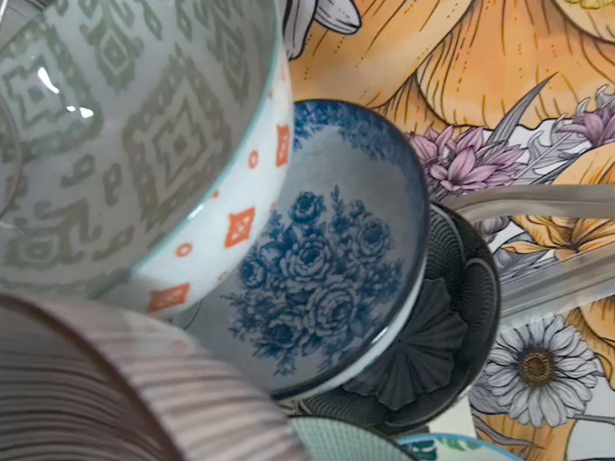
Depth check: which is nearer the camera, point (392, 319) or point (573, 416)?
For point (392, 319) versus point (573, 416), closer to the camera is point (392, 319).
If I'm looking through this camera, how far away is point (265, 341)? Use inches.
Point (265, 341) lies at roughly 8.4in from the camera.
Point (143, 46) — depth? Use inches.
By my estimate, point (143, 46) is 7.2in from the camera.
For point (356, 193) and point (524, 99), which is farther from the camera?
Comparing point (524, 99) and point (356, 193), the more distant object is point (524, 99).
